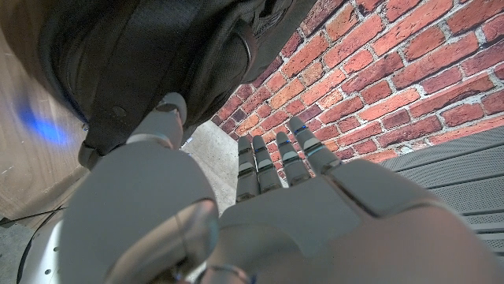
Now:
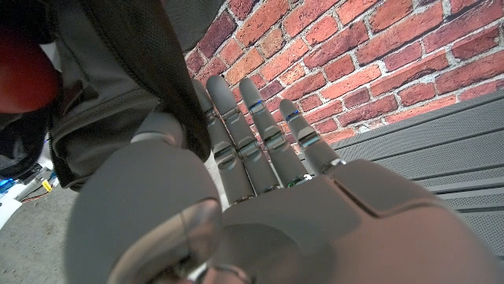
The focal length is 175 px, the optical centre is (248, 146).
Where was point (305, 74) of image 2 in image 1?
[342, 98]
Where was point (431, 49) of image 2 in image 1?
[472, 72]
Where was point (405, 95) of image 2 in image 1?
[449, 115]
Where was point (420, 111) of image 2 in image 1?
[468, 132]
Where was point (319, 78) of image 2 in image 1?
[356, 101]
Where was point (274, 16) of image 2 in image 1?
[315, 53]
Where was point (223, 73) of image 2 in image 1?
[267, 100]
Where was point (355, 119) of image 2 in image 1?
[396, 140]
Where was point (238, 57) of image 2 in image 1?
[282, 86]
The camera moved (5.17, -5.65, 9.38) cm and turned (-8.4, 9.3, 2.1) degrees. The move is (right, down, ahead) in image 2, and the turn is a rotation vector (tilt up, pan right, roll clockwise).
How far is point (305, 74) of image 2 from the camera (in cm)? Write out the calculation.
Same point in image 1: (342, 98)
Lens distortion: small, but non-square pixels can throw off triangulation
Depth by eye ≈ 64.0 cm
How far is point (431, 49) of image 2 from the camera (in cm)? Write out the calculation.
Same point in image 1: (472, 72)
Lens distortion: small, but non-square pixels can throw off triangulation
Depth by eye ≈ 48.8 cm
